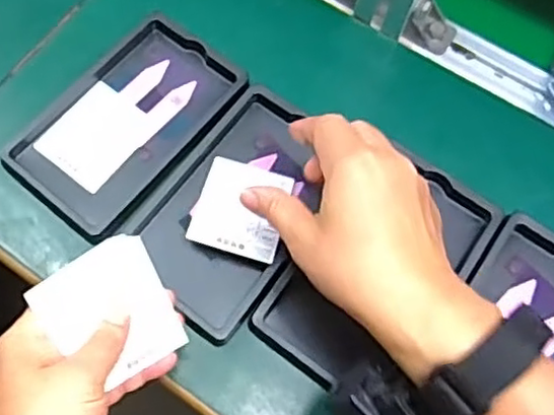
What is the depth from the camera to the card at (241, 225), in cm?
44.6
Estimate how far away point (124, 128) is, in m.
0.473
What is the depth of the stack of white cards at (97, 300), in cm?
37.8
